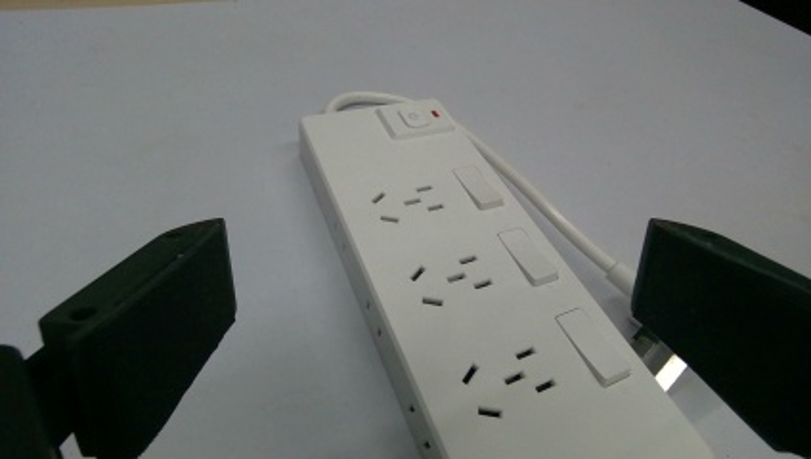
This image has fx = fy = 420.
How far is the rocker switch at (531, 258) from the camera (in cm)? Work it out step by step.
Physical span: about 3.0 cm
Edge pixels: (510, 230), (549, 282)
Span in pixels = sqrt((549 - 510)^2 + (282 - 230)^2) = 65 px
Distance = focal length * physical span / span in pixels = 420 * 3.0 / 65 = 19.4 cm
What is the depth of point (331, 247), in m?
0.203
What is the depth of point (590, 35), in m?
0.398
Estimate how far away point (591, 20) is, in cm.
42.3
